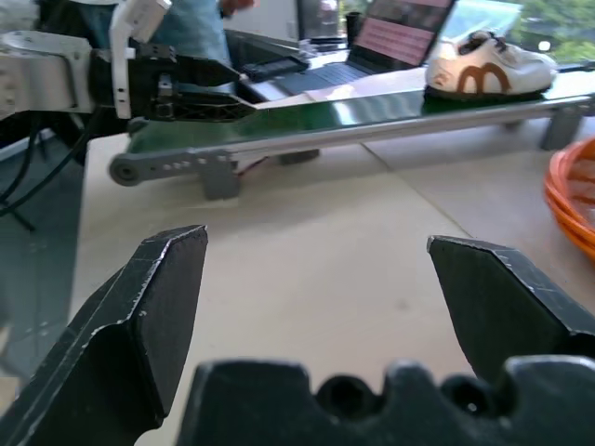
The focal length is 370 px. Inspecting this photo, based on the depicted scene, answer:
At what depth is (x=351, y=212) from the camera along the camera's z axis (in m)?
0.383

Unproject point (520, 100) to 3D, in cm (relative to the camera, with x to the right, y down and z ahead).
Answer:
(27.2, -14.7, 43.7)

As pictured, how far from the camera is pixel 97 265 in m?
0.333

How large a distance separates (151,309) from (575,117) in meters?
0.559

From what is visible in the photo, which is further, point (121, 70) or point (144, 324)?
point (121, 70)

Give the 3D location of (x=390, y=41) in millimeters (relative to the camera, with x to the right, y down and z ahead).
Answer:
(239, -446, 897)

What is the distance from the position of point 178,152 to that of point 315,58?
818 mm

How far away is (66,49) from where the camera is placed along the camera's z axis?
0.989 ft

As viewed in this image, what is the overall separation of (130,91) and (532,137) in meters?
0.495

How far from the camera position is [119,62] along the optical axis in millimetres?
299

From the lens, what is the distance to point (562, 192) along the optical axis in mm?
297

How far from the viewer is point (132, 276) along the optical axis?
0.220 ft

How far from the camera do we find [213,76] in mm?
374

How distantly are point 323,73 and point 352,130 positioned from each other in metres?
0.566

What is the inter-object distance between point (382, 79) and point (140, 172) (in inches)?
20.25

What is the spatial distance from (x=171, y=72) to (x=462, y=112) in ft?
1.044

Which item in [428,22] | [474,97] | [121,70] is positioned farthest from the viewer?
[428,22]

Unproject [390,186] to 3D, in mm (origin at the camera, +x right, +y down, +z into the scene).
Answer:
(110, -41, 418)

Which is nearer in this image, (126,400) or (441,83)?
(126,400)

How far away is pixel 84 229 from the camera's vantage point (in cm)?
37.4

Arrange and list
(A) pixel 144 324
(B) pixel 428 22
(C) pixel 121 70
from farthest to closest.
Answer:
1. (B) pixel 428 22
2. (C) pixel 121 70
3. (A) pixel 144 324

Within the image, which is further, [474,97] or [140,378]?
[474,97]

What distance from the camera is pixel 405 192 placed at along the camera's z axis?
0.407 meters
